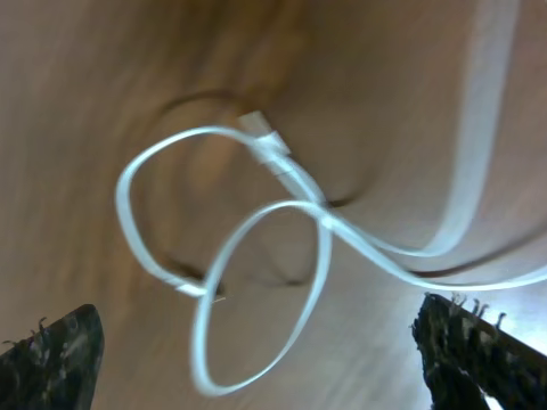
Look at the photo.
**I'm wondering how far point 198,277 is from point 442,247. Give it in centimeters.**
12.8 centimeters

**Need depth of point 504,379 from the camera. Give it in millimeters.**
68 millimeters

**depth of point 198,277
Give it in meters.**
0.210 meters

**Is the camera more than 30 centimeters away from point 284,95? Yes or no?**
No

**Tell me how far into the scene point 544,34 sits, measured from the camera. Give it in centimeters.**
15.3 centimeters

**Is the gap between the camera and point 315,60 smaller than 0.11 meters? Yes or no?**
No

